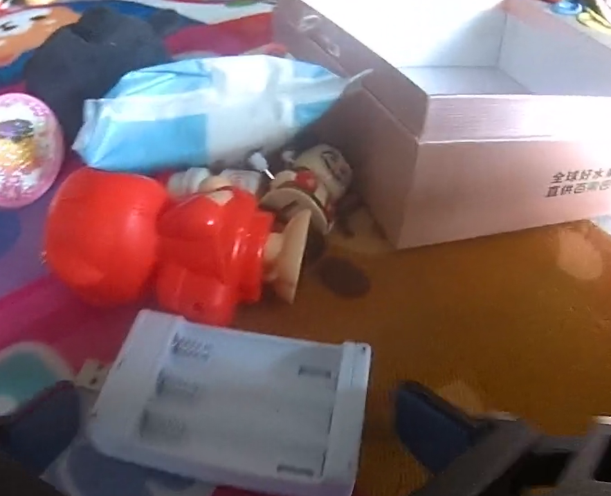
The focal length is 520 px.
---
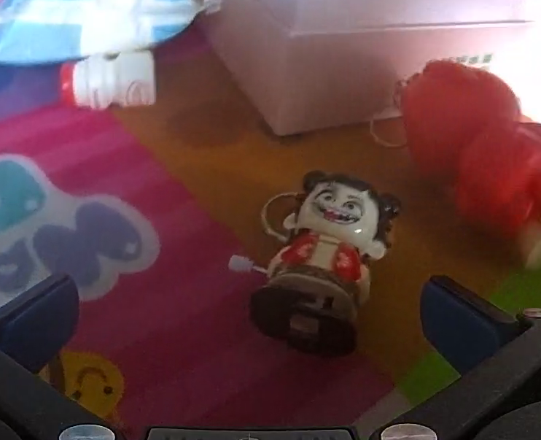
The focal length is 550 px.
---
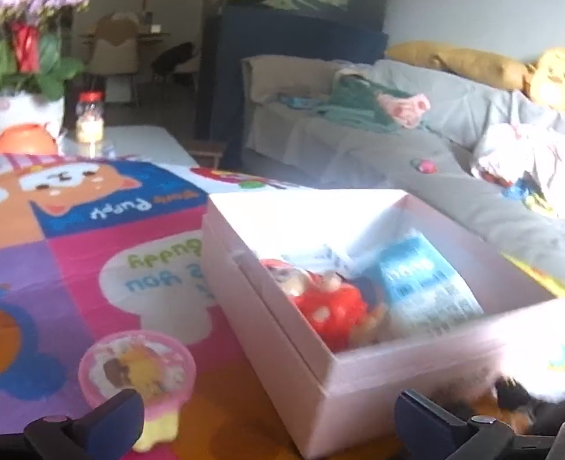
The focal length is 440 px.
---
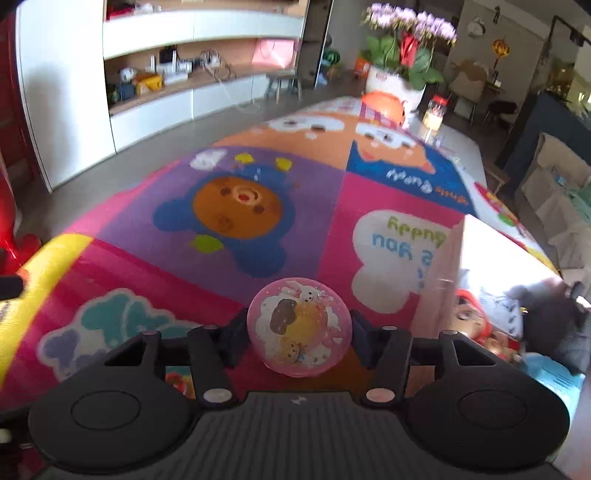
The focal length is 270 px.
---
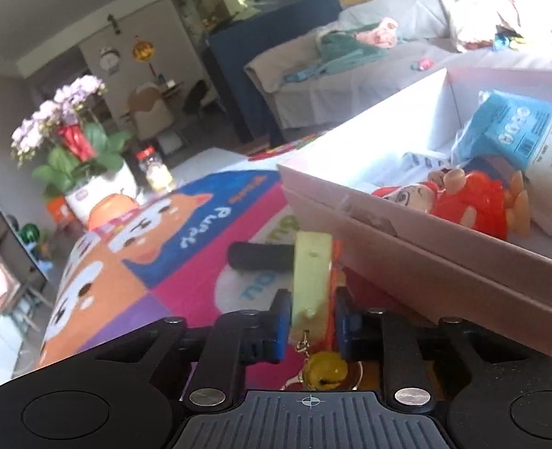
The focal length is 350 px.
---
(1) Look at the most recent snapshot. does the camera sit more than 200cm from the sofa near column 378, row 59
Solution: Nope.
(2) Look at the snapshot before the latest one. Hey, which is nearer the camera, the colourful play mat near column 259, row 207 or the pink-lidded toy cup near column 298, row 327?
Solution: The pink-lidded toy cup is closest.
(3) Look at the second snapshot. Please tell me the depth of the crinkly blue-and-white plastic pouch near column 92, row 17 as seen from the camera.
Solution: It's roughly 22.5cm from the lens.
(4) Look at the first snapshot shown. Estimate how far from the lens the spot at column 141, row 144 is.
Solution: Maybe 19.4cm.
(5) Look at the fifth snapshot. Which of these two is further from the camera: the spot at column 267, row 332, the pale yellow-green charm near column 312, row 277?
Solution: That's the pale yellow-green charm near column 312, row 277.
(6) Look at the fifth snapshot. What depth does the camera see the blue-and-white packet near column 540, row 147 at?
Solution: Roughly 14.4cm.
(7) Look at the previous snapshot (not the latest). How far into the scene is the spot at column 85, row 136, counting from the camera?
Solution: About 97.8cm.
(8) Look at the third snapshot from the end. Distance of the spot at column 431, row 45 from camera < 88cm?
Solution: Nope.
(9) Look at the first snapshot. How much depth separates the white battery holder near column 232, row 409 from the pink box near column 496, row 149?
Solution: The pink box near column 496, row 149 sits 5.4cm further back.
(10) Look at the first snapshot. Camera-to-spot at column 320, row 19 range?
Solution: 24.3cm, roughly.
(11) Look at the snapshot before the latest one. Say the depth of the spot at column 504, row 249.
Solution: 19.5cm from the camera.
